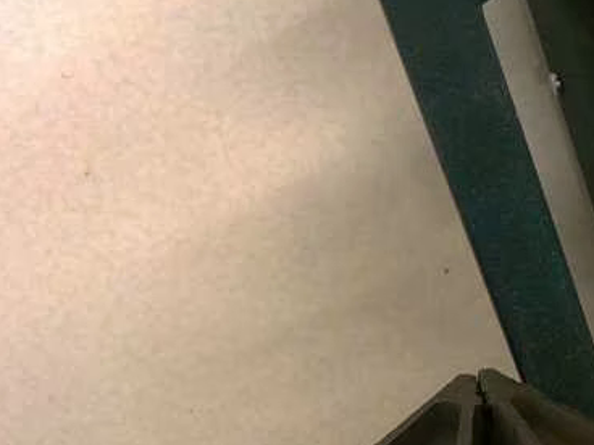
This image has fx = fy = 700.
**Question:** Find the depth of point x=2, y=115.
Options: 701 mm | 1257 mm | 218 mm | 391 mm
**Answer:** 218 mm

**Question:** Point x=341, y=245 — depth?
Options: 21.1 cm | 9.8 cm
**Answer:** 21.1 cm

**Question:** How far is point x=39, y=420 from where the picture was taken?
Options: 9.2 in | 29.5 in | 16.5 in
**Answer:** 9.2 in

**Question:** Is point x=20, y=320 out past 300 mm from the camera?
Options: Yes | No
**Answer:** No

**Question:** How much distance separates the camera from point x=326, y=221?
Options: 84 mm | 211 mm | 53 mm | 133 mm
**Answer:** 211 mm

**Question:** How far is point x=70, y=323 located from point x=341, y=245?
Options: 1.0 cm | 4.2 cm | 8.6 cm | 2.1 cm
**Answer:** 8.6 cm

